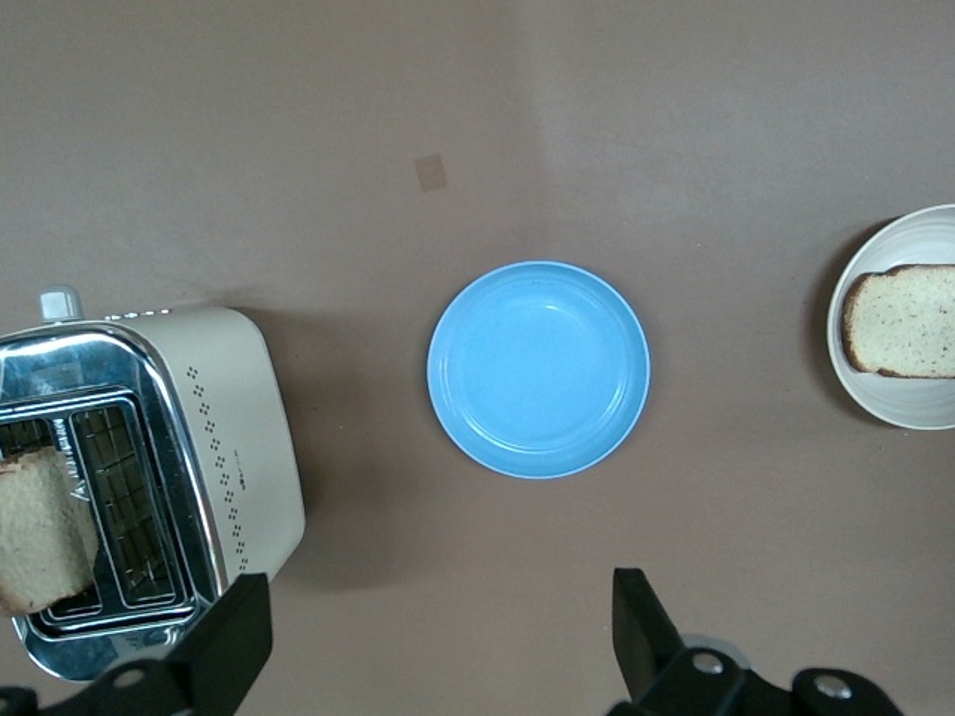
Gripper's leading side when heading for the toaster, camera view: left or right?
[A] left
[B] right
[A]
After spinning the image a full circle, would the toaster lie right or left of centre?
[A] right
[B] left
[B]
